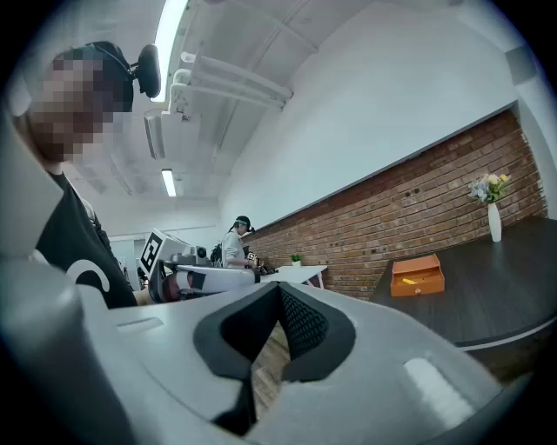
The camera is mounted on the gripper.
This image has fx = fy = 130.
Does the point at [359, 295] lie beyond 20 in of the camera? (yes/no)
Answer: Yes
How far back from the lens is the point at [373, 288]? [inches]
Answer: About 36.2 in
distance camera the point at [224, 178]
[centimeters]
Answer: About 316.1 cm
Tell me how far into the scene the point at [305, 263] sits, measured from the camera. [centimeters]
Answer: About 155.0 cm
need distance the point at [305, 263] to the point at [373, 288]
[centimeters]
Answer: About 80.5 cm
